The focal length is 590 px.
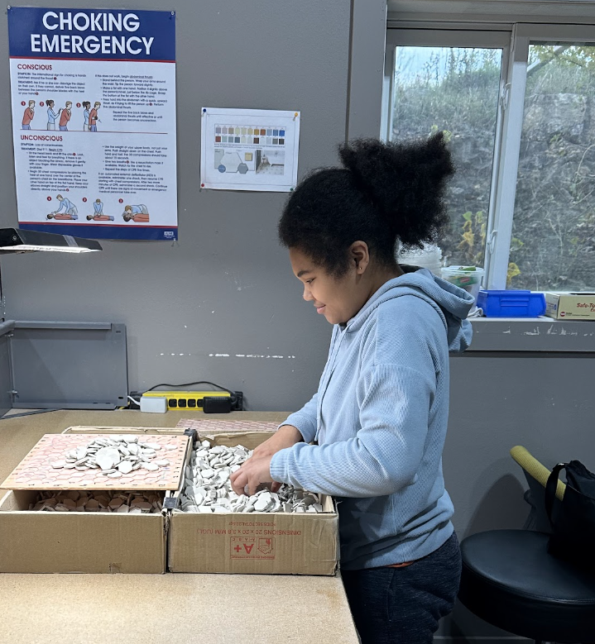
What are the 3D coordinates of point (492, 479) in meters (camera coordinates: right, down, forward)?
(0.68, 0.55, 2.10)

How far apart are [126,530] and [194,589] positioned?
0.16m

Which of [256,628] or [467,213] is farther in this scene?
[467,213]

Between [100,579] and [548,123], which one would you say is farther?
[548,123]

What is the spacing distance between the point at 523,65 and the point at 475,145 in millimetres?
294

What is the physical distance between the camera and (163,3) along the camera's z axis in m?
1.74

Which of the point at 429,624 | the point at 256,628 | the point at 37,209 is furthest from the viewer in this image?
the point at 37,209

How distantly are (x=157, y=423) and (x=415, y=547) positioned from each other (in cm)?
88

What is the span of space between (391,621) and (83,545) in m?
0.59

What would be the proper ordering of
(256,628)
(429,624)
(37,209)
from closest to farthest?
(256,628), (429,624), (37,209)

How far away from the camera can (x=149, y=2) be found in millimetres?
1738

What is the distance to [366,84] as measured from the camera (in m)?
1.82

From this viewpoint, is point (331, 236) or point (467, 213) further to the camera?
point (467, 213)

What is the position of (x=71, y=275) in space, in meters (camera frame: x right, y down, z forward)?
(-0.74, -0.15, 1.88)

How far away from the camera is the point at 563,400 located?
6.75ft

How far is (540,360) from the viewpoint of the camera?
2.03 m

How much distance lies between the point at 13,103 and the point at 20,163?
182mm

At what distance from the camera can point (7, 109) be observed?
69.6 inches

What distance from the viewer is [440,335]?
1064 millimetres

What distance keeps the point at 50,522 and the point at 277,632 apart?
431 millimetres

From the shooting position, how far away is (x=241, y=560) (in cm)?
106

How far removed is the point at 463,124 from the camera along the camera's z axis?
6.79 ft

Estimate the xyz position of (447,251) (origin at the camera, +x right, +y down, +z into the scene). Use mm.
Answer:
(535, -254, 2138)
